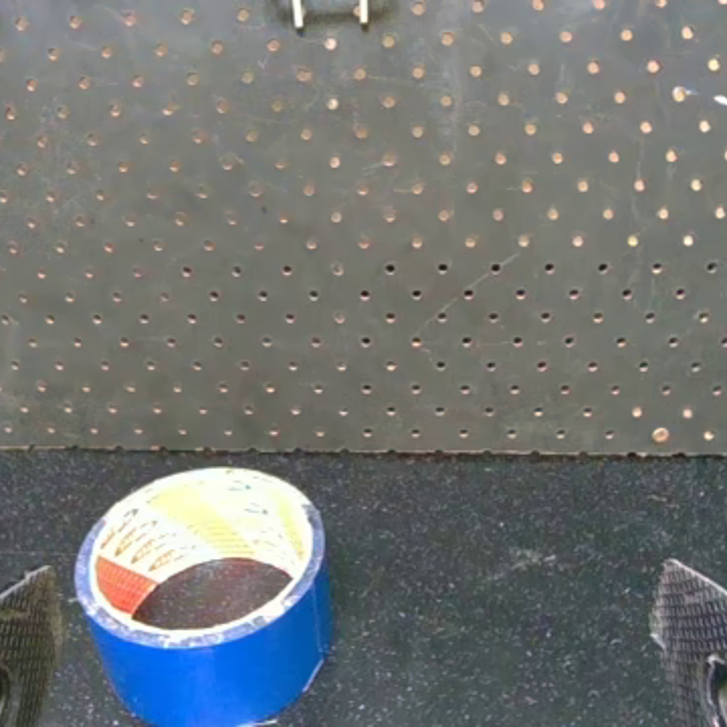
Query: When packing items in order from the camera's right side to its left side, would the gripper be packed before the blue tape roll?
Result: yes
Query: Suppose two copies of the pegboard at <538, 225> slid sideways at the same speed in opposite directions. Which way, right or left, is the one that exits the photo last going?
Result: left
Query: Which half of the picture would contain the blue tape roll, right or left, after a flip that keeps the left and right edges where they are?
Result: left
